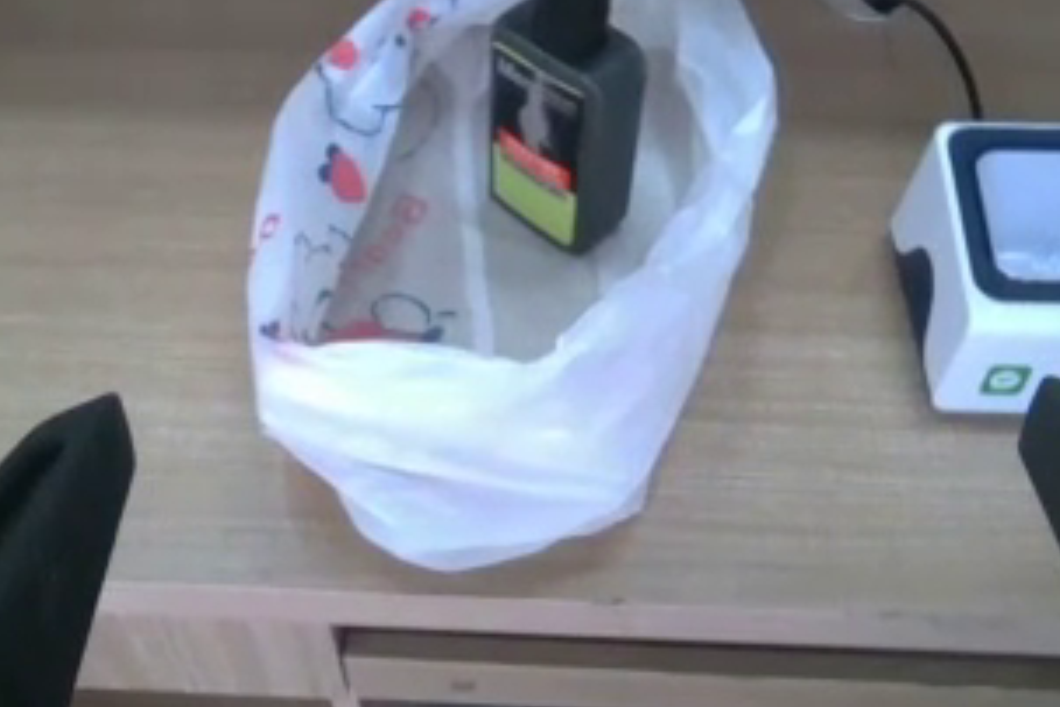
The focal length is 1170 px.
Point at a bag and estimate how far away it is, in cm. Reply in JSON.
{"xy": [477, 362], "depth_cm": 38.5}
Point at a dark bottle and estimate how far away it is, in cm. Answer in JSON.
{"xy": [571, 64], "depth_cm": 46.9}
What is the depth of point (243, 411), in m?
0.49
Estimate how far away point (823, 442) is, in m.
0.49
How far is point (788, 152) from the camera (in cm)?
58.4
